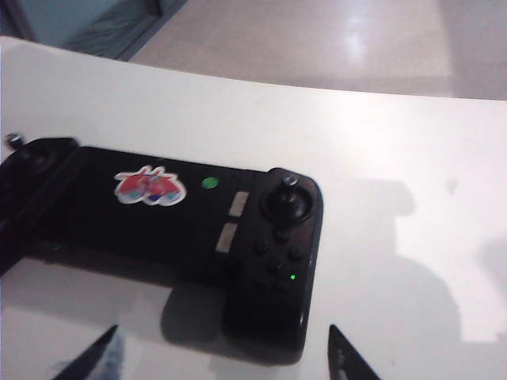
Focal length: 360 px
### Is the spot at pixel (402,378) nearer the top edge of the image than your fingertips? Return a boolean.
false

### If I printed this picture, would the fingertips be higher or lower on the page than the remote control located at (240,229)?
lower

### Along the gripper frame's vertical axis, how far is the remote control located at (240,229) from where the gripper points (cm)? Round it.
4cm down

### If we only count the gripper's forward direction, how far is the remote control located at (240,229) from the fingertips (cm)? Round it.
9cm

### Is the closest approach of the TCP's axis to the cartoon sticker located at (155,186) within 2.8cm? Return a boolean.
false

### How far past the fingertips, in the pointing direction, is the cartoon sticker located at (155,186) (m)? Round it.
0.13m

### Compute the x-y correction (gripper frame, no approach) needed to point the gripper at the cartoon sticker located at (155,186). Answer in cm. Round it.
6cm left, then 4cm down

